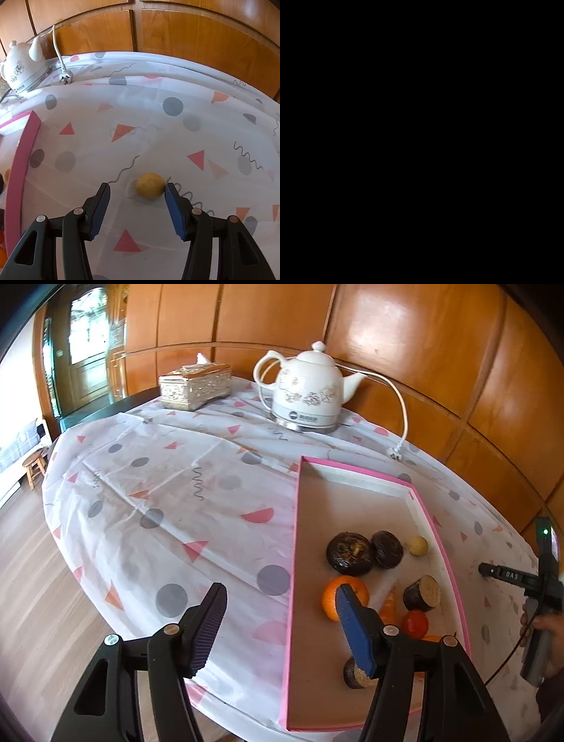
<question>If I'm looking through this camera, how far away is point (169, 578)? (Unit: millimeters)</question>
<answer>173 mm.</answer>
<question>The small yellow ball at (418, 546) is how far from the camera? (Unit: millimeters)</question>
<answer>222 mm.</answer>
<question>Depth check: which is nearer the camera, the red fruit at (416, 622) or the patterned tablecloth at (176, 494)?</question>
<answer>The red fruit.</answer>
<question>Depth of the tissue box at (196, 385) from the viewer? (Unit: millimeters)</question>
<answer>391 mm.</answer>
